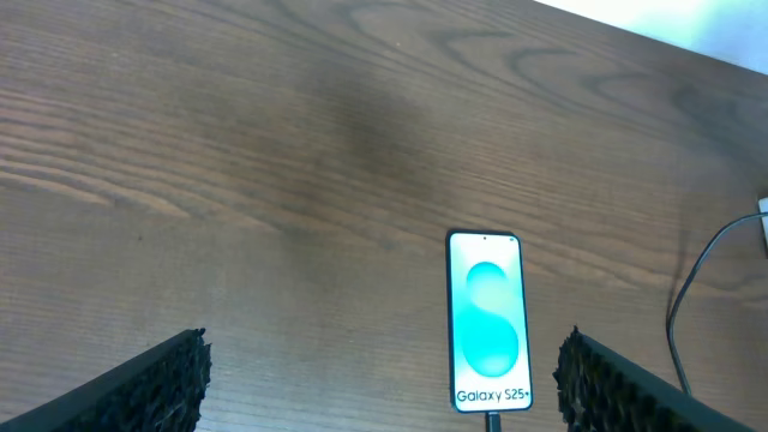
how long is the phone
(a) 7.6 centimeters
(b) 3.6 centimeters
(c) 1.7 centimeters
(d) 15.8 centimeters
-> d
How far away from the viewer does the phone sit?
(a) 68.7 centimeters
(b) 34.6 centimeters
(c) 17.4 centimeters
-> b
